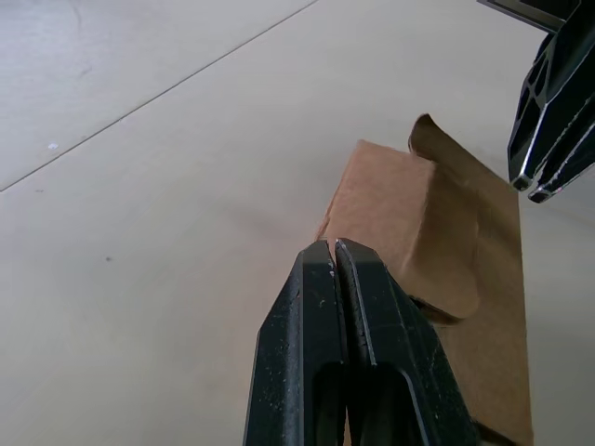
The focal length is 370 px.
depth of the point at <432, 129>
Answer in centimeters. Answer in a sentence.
The distance between the lens and the point at <432, 129> is 13.7 cm.
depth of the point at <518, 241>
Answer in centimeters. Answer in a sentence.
The distance between the lens and the point at <518, 241> is 12.2 cm.
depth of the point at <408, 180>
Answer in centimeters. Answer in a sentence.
The distance between the lens and the point at <408, 180> is 12.2 cm.
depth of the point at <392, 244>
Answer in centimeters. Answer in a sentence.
The distance between the lens and the point at <392, 244> is 10.6 cm.
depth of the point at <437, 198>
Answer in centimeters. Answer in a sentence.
The distance between the lens and the point at <437, 198> is 11.8 cm.
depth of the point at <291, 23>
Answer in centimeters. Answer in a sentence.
The distance between the lens and the point at <291, 23> is 34.1 cm.
